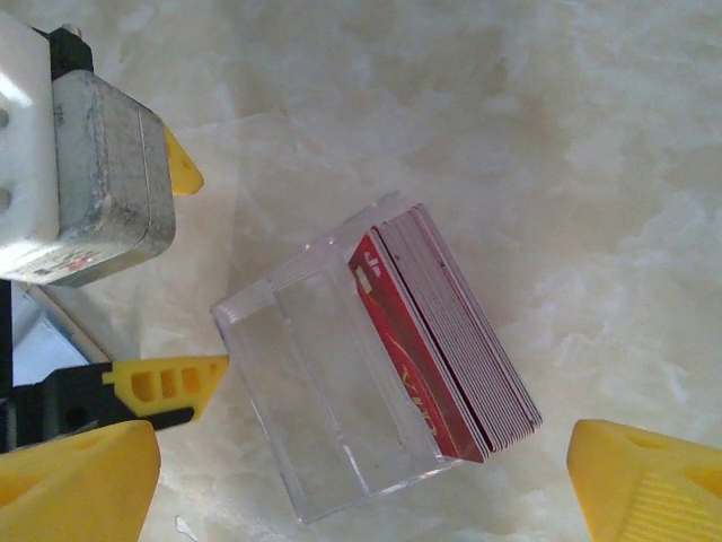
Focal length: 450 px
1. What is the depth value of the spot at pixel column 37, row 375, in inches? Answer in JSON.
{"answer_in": 10.1}
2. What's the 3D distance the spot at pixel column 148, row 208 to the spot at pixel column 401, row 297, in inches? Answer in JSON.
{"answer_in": 3.3}
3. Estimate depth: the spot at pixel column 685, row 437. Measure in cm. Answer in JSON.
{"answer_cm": 20.0}
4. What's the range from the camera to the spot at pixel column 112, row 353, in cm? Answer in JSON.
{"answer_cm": 25.8}
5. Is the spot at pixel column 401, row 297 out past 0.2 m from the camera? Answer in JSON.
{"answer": false}
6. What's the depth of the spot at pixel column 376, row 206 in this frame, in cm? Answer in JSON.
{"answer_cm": 24.1}
